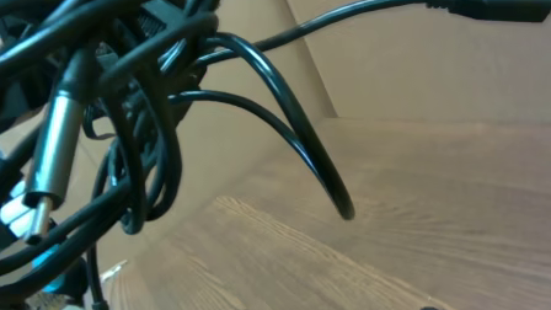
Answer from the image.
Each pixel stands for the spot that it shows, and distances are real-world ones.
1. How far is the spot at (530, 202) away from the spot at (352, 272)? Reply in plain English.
About 9.5 in.
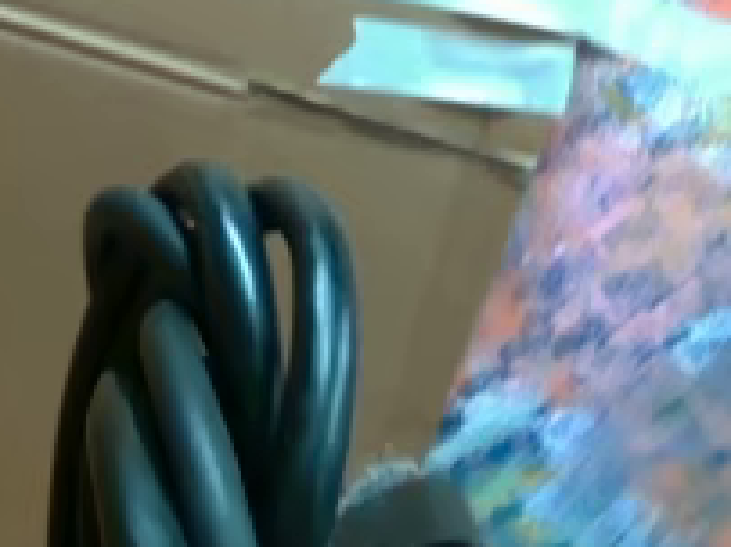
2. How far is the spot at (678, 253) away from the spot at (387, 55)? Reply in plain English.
About 11.1 in.
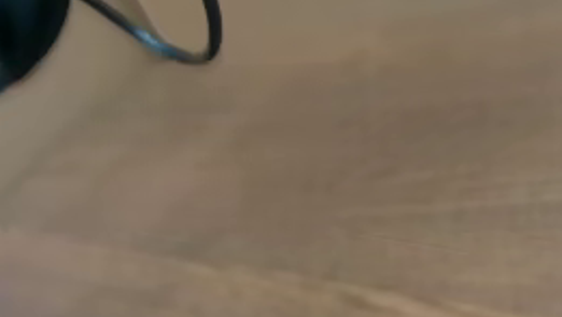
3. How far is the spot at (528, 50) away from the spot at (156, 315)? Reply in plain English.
About 15.7 in.
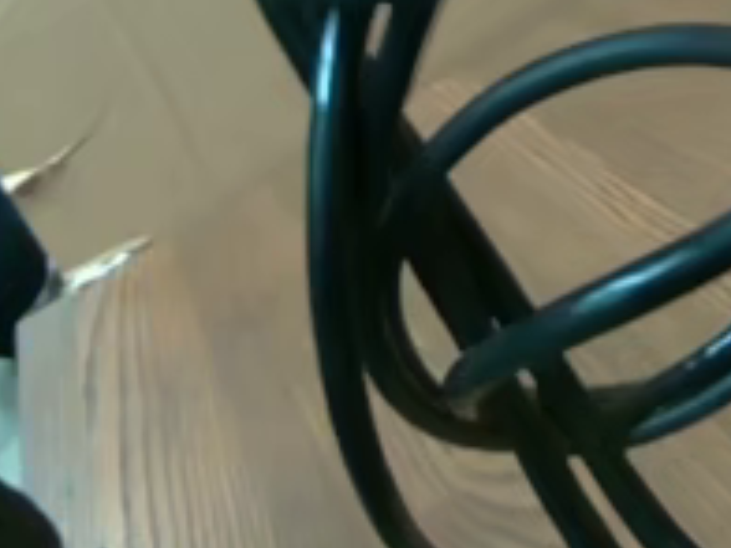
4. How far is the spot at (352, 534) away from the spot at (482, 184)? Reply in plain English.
About 12.4 in.
